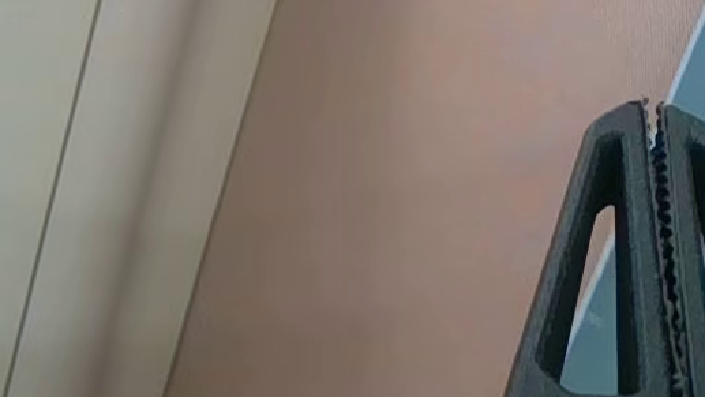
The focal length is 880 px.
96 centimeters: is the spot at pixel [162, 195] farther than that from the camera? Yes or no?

no

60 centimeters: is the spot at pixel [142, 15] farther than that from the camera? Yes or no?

no

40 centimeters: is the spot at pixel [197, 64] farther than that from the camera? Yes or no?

yes

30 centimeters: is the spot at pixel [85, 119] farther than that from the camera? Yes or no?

yes

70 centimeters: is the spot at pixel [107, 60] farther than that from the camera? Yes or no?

no

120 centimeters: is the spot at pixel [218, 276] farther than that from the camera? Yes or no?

no

